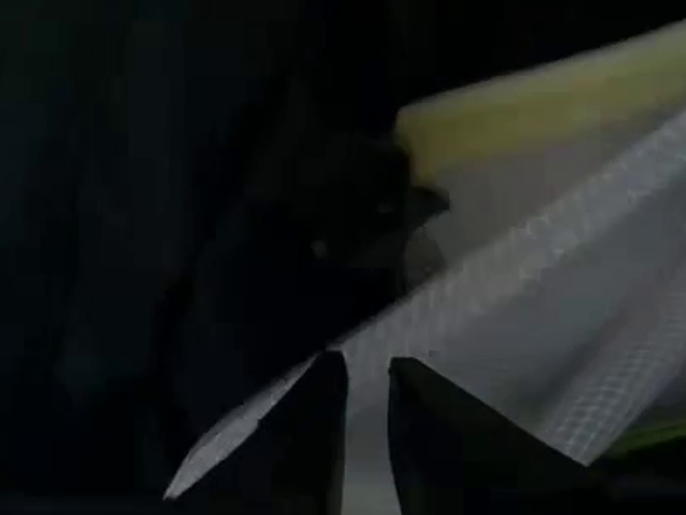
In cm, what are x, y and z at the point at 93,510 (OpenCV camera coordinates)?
(-1.5, 1.6, 3.3)

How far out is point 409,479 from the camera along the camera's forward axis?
3.42 inches

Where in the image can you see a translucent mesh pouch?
(556, 309)

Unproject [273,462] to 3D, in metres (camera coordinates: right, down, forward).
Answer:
(-0.008, 0.023, 0.062)

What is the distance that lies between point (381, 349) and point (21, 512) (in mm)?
95

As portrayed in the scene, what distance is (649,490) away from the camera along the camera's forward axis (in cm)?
3.7

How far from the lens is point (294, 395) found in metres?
0.083

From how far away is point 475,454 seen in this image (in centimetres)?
6.5

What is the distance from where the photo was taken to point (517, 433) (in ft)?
0.231

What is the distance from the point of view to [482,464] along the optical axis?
0.063 metres

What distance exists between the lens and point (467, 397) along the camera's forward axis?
83 mm

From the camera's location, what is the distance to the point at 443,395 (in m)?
0.083
